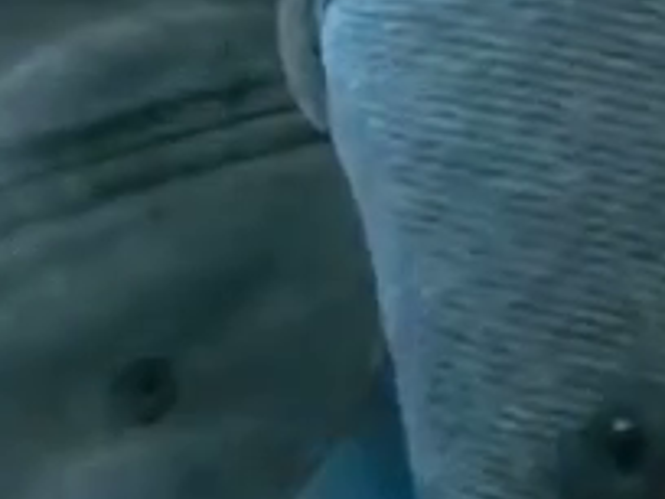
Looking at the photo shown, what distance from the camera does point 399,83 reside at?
76 mm

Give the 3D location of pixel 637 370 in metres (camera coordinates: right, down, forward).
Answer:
(0.021, 0.008, 0.071)

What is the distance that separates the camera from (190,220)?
0.13m

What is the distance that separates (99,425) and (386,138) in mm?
69

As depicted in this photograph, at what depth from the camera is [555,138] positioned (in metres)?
0.07

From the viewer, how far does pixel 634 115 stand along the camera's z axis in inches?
2.82

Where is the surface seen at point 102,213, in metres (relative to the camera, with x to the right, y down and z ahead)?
(-0.027, -0.004, 0.128)

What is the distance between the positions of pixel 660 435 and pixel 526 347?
0.01m

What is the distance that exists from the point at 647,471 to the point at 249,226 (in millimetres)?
65

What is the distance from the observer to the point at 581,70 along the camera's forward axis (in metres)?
0.07

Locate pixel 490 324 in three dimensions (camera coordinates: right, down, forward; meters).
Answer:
(0.011, 0.005, 0.073)

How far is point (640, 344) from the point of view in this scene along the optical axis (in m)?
0.07

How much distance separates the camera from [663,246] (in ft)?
0.23

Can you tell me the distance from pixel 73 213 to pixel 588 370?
0.07 meters

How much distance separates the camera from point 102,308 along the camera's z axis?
12.8 cm

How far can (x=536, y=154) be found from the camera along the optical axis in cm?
7.3
